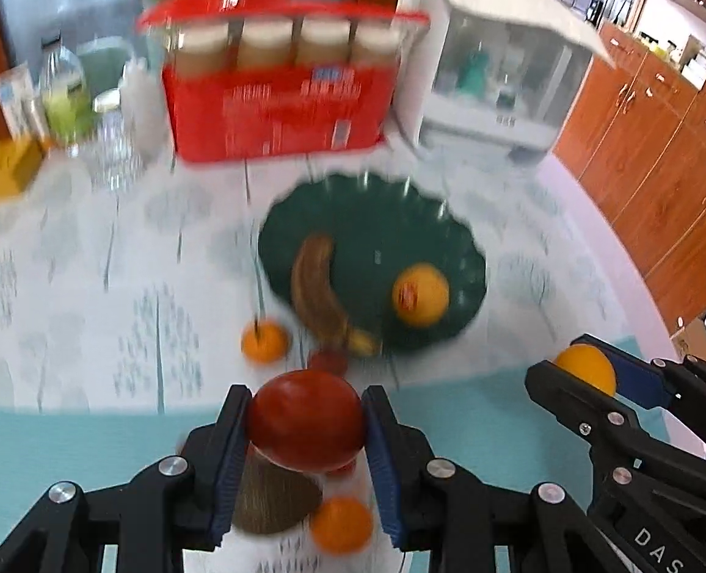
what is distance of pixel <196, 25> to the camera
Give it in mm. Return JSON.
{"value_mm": 299}
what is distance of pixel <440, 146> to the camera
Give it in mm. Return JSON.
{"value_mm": 540}
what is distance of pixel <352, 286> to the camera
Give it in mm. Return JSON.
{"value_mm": 376}
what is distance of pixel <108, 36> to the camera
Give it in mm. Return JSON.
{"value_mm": 410}
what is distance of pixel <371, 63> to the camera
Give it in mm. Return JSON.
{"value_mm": 394}
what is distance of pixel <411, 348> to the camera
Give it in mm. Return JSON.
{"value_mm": 328}
